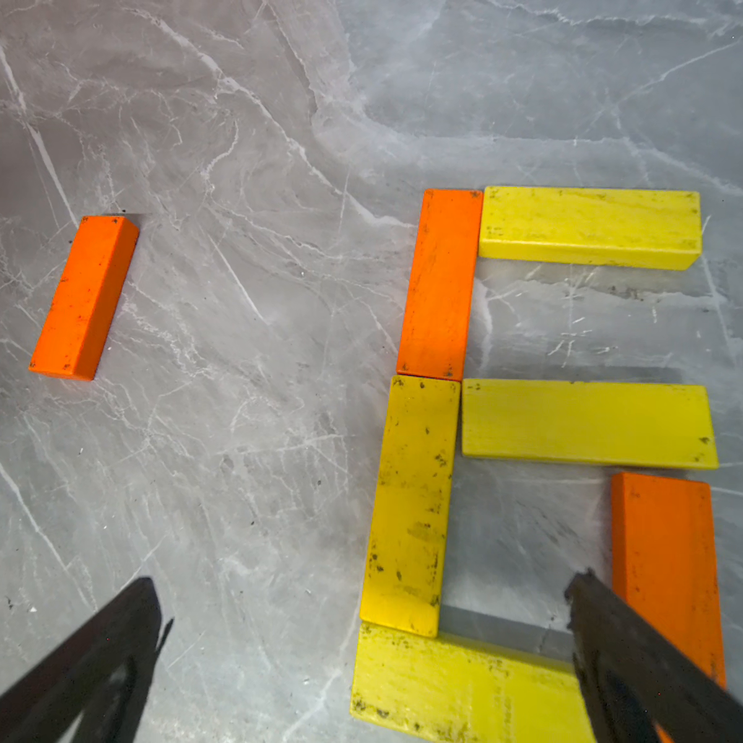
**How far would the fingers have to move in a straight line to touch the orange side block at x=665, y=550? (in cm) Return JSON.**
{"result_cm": 11.6}

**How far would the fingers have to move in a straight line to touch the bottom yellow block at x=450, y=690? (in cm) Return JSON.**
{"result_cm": 8.1}

